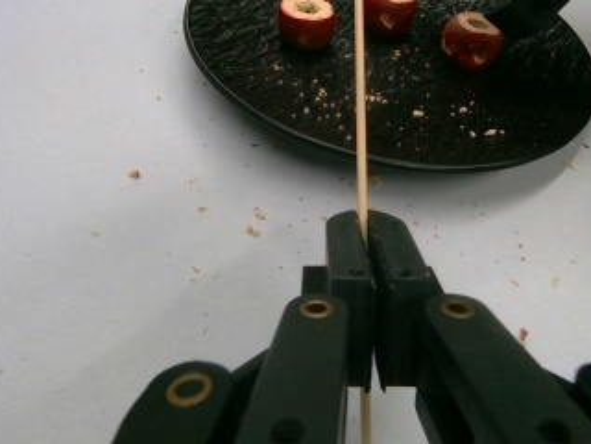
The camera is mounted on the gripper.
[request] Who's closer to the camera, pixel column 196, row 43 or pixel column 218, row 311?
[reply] pixel column 218, row 311
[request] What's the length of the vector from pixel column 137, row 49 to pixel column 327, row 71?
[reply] about 10.1cm
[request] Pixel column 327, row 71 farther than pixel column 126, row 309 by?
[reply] about 6.5cm
